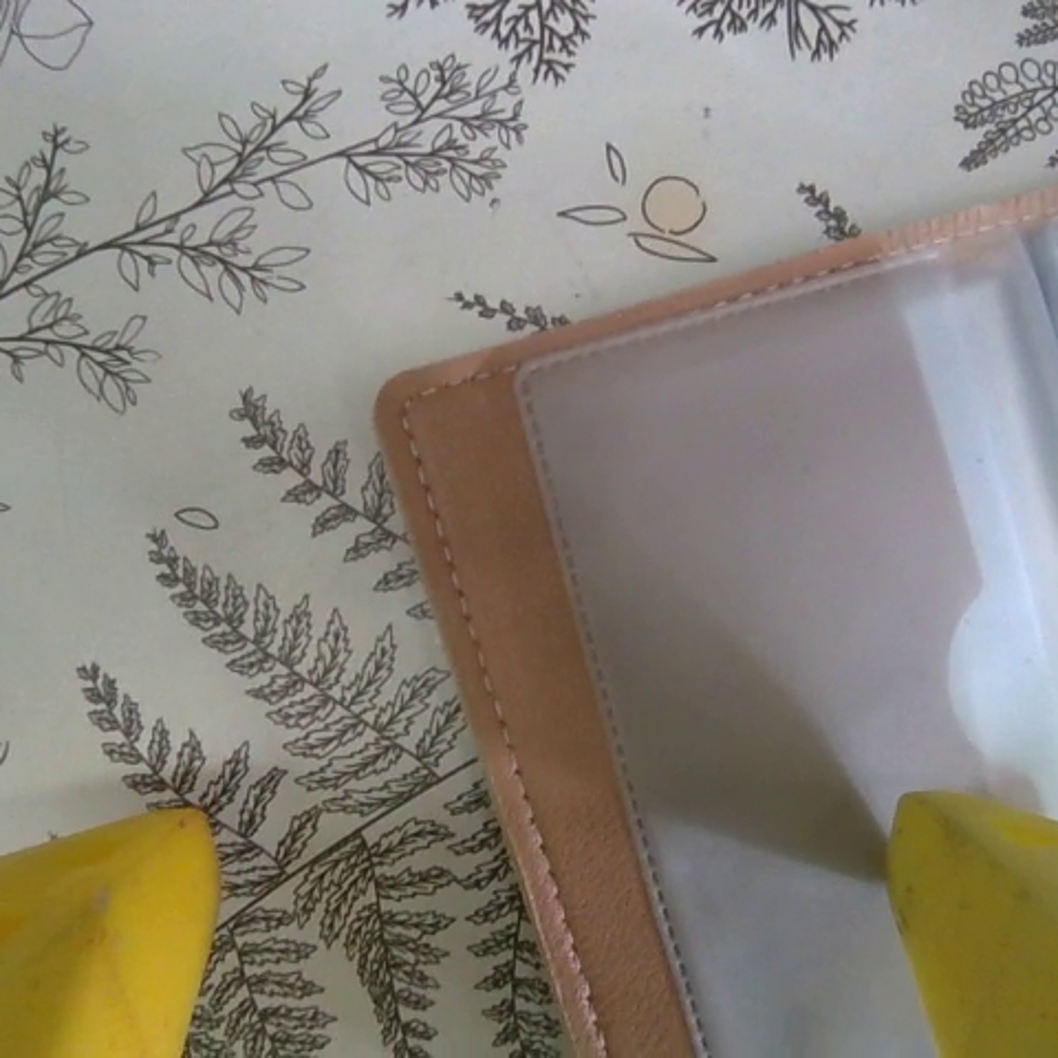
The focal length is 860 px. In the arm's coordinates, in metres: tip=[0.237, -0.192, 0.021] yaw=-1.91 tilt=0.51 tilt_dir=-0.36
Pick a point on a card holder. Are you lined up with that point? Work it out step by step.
Card holder: pixel (838, 530)
Where the gripper would land: (550, 828)
Error right in the picture ≈ 0.035 m
Error up in the picture ≈ 0.034 m
Picture right, in the arm's axes = (cos(yaw), sin(yaw)) = (cos(-1.91), sin(-1.91)) = (-0.333, -0.943)
Picture up, in the arm's axes = (-sin(yaw), cos(yaw)) = (0.943, -0.333)
Move = error right · picture right + error up · picture up = 0.035 · (-0.333, -0.943) + 0.034 · (0.943, -0.333) = (0.020, -0.044) m
Target = tip + move = (0.237, -0.192) + (0.020, -0.044) = (0.257, -0.236) m
Distance to move = √(0.020² + (-0.044)²) = 0.048 m
Lined up (within 0.02 m)? 0.048 ≥ 0.02, so no
